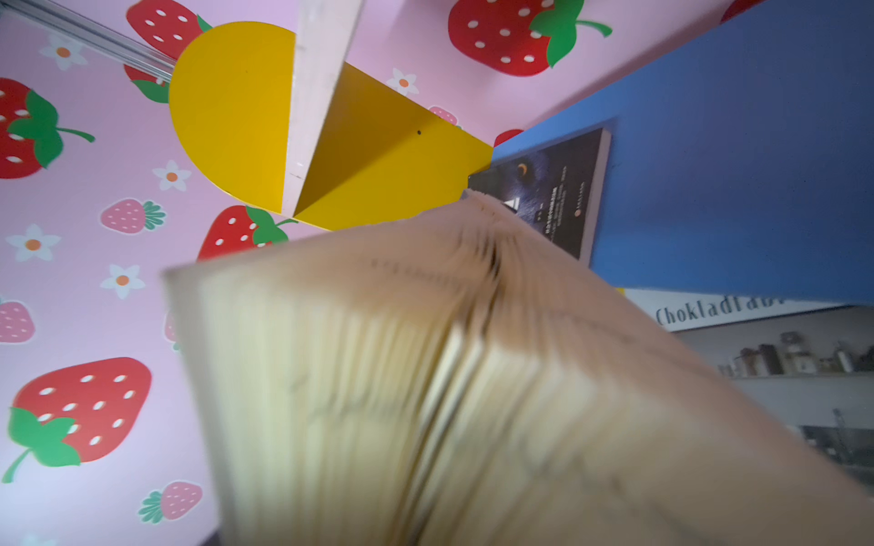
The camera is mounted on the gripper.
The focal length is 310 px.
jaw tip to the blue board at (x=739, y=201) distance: 24.3 centimetres
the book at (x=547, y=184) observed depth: 34.0 centimetres
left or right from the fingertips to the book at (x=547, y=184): right
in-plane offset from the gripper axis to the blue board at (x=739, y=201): 20.1 centimetres to the right, then 3.4 centimetres up
